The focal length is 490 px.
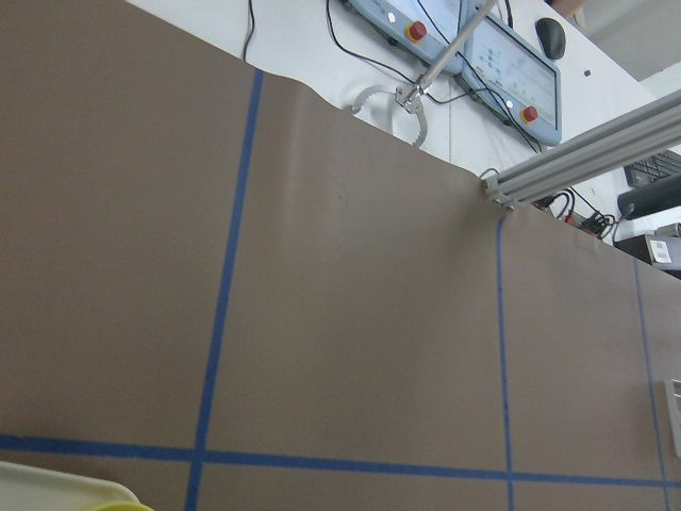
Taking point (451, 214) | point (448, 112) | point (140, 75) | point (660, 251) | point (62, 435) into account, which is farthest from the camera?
point (660, 251)

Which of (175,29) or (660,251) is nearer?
(175,29)

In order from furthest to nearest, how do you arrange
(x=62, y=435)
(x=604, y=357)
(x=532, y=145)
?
(x=532, y=145), (x=604, y=357), (x=62, y=435)

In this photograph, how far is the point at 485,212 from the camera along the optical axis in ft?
2.375

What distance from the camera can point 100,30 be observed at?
1.507 ft

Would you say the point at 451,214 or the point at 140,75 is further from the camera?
the point at 451,214

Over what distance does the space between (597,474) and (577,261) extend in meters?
0.332

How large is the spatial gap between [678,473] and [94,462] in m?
0.933

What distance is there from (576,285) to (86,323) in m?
0.724

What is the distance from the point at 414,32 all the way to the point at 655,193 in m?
0.711

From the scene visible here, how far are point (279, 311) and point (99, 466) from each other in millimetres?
201

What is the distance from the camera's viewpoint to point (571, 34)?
1.293 m

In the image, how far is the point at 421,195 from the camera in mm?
655

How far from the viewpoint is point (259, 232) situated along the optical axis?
0.503 meters

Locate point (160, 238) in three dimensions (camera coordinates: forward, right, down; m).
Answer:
(0.444, -0.162, -0.017)

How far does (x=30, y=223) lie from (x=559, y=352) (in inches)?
27.28

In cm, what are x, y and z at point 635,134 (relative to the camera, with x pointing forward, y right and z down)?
(57.2, 34.2, -14.3)

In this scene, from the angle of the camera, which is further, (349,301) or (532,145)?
(532,145)

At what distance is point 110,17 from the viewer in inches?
18.42

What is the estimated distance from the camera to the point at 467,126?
0.933 meters

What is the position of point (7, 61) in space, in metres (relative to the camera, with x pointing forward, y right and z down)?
(0.408, -0.276, -0.164)

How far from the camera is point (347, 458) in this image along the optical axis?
0.497 metres

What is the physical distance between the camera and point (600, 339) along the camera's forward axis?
2.678 feet
